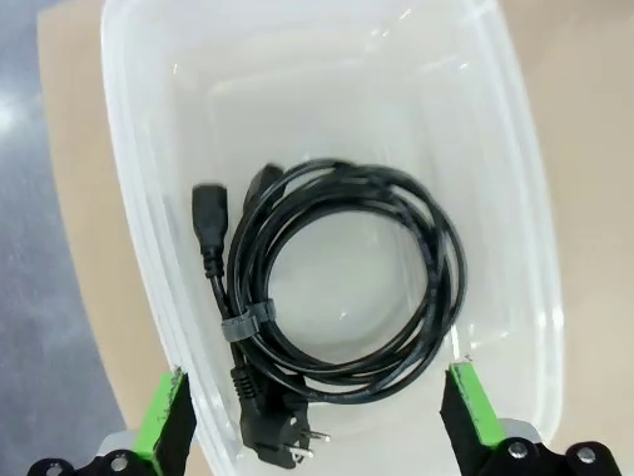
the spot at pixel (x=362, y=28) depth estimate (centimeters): 31
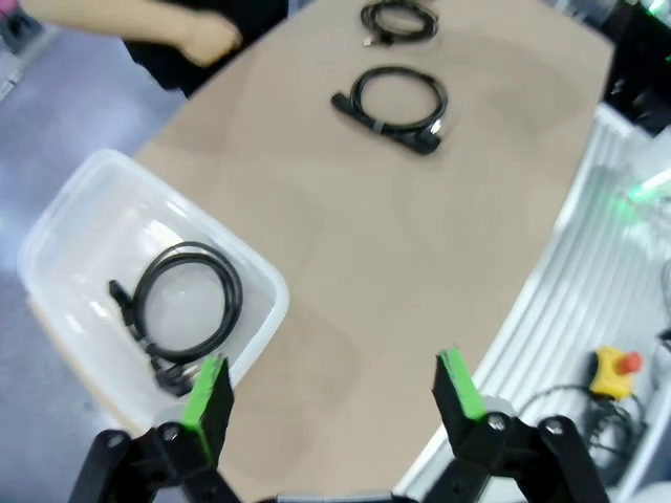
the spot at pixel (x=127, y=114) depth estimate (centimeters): 170
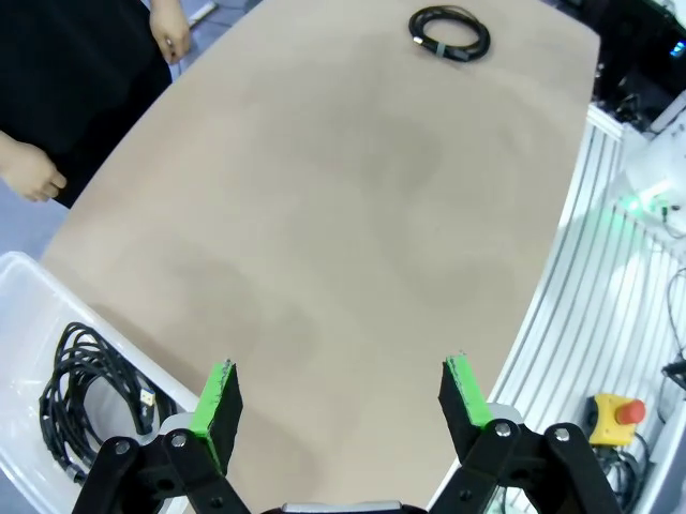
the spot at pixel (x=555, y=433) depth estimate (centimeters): 9
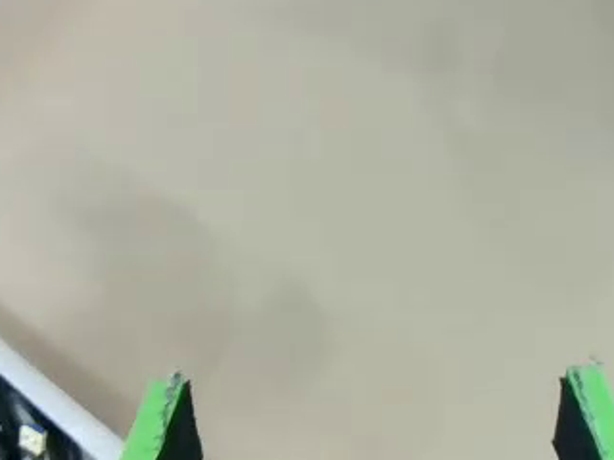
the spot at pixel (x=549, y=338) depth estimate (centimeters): 41
